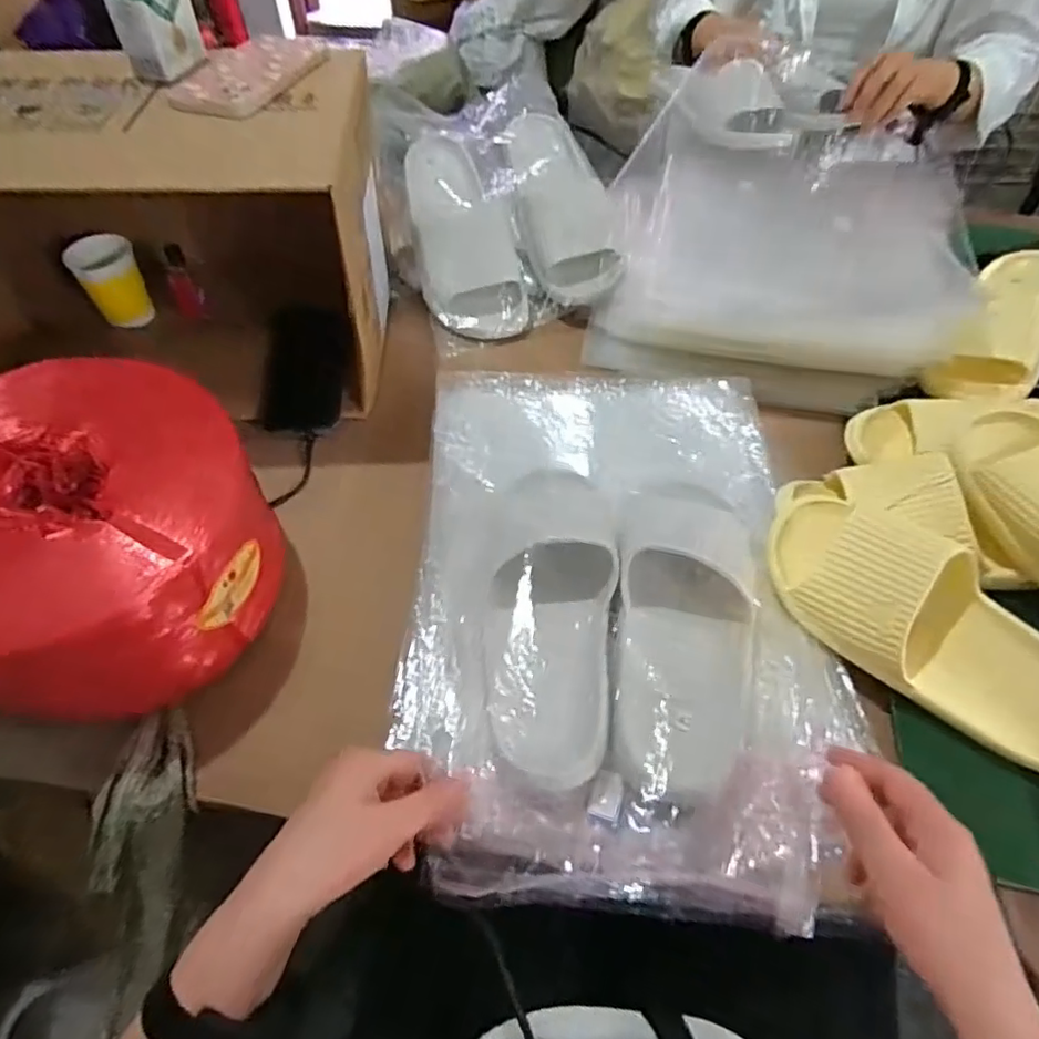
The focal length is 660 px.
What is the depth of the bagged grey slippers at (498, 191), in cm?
85.7
